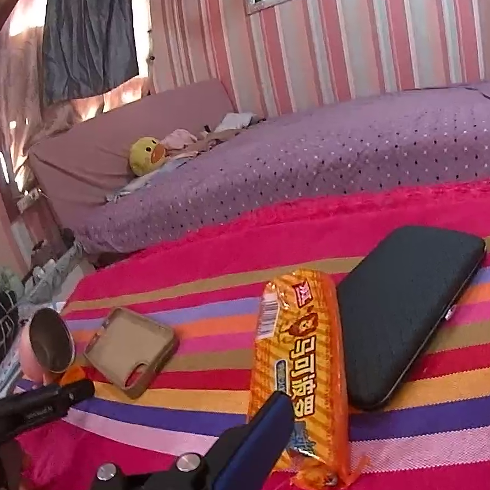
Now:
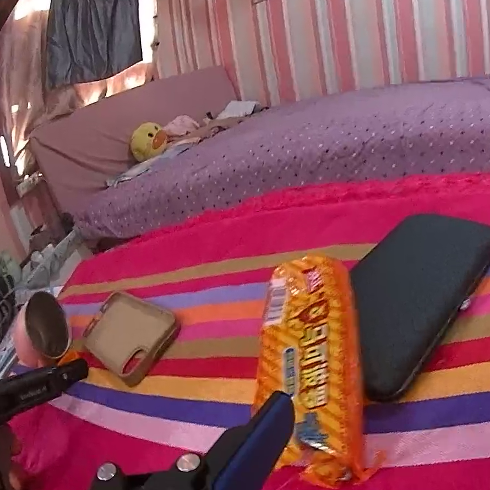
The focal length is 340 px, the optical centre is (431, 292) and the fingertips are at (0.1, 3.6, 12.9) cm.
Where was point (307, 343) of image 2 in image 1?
[297, 355]
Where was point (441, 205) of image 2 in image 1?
[429, 216]
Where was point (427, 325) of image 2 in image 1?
[413, 335]
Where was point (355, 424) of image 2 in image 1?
[341, 432]
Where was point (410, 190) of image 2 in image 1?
[400, 202]
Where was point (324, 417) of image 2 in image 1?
[312, 426]
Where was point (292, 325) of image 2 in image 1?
[283, 338]
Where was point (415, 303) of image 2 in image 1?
[401, 314]
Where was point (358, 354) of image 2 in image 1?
[344, 365]
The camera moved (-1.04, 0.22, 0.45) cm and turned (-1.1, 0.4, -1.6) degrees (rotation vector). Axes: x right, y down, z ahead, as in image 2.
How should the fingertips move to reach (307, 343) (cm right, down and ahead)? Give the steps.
Same point in image 1: (297, 355)
Lens distortion: too large to triangulate
Depth ≈ 17.2 cm
Right of the camera ≈ -6.6 cm
Down from the camera ≈ 2.8 cm
Offset = (right, down, depth) - fingertips = (-6.6, 2.8, 17.2) - (0.1, 3.6, 12.9) = (-6.7, -0.8, 4.3) cm
Between the fingers? no
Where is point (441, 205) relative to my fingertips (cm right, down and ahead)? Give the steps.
Same point in image 1: (429, 216)
Lens distortion: small
With the camera's turn undone = (429, 216) rotated by (1.1, -0.4, 1.6) degrees = (429, 209)
Parallax in x = 429 - 441 = -12 px
Pixels from centre = 429 - 431 = -2 px
Depth = (focal length · move right - pixels from centre · move ahead) / parallax = (340 · (-1.04) - (-2) · 0.45) / (-12) = (-353.6 - (-0.9)) / (-12) = -352.7 / (-12) = 29.4 cm
Right of the camera ≈ 0.8 cm
Down from the camera ≈ -7.7 cm
Offset = (right, down, depth) - fingertips = (0.8, -7.7, 29.4) - (0.1, 3.6, 12.9) = (0.7, -11.3, 16.5) cm
Between the fingers? no
